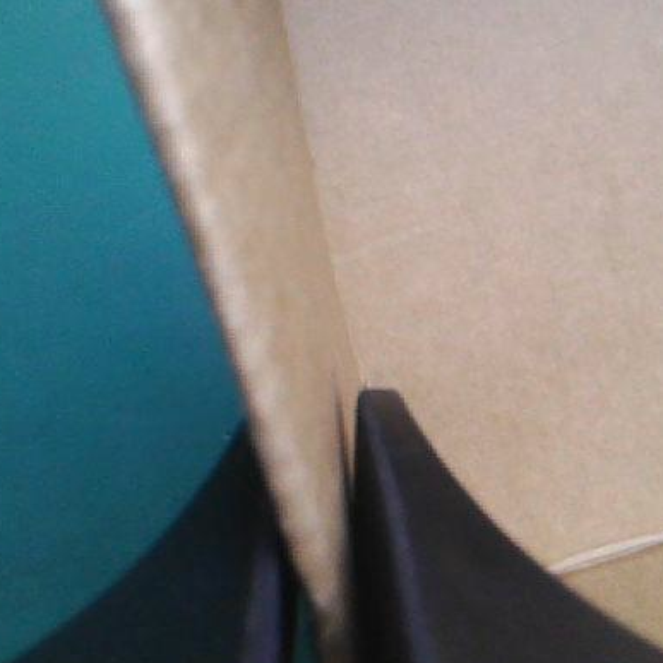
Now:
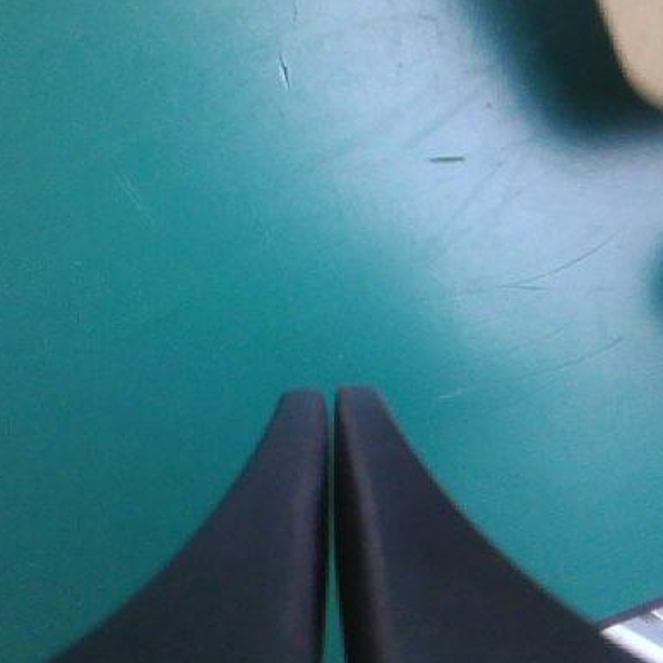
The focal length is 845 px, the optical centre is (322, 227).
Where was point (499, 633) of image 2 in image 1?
on the gripper
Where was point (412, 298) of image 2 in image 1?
out of view
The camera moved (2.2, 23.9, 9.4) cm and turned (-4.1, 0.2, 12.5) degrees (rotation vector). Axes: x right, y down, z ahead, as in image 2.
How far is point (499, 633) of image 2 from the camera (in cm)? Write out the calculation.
Match in image 1: it moves with the camera, so can't triangulate
Depth by eye ≈ 6.3 cm
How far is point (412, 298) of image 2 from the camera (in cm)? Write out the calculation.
Match in image 1: out of view, so can't triangulate
Depth by eye ≈ 23.1 cm
